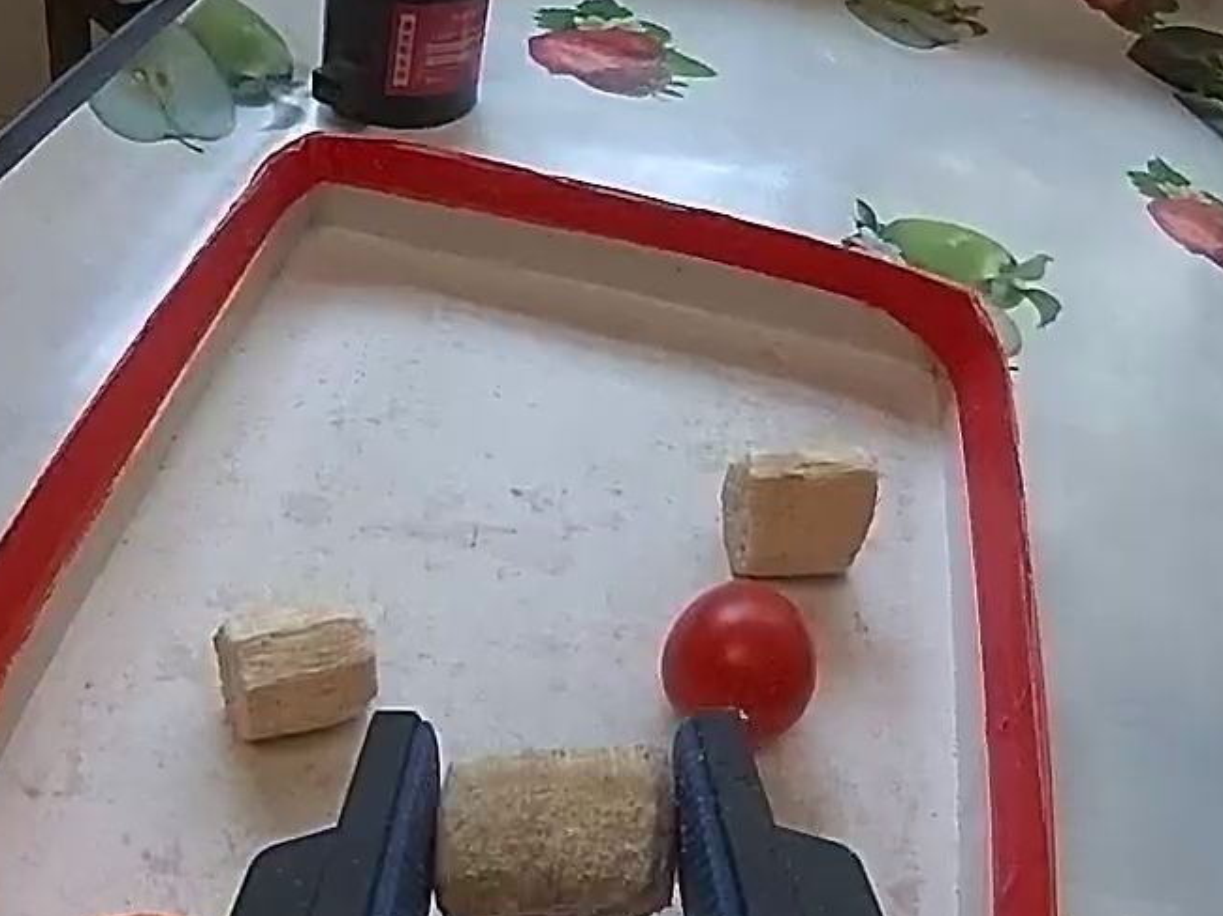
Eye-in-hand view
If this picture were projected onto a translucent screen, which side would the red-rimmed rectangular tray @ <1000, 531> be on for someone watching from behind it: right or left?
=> Left
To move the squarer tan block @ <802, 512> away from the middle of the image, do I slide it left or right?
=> Right
